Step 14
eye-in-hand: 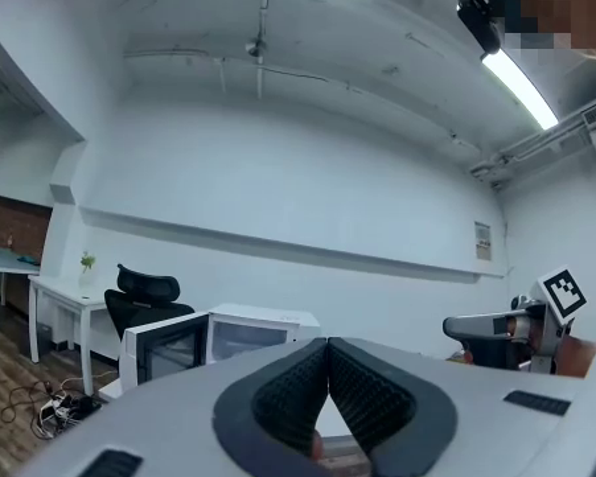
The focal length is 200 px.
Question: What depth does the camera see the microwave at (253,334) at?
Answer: 0.94 meters

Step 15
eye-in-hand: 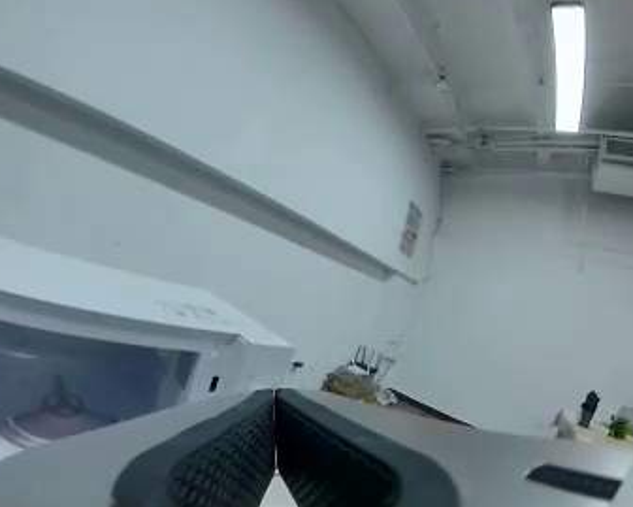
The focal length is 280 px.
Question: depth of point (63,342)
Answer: 0.40 meters

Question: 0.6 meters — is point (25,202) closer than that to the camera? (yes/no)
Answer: no

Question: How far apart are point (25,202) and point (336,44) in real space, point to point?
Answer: 2.10 meters

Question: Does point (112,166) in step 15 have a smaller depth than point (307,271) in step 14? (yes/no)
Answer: yes

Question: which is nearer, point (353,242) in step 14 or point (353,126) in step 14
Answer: point (353,242) in step 14

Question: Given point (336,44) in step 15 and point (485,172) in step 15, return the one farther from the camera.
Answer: point (485,172) in step 15

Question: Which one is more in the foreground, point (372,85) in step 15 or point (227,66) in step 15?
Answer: point (227,66) in step 15

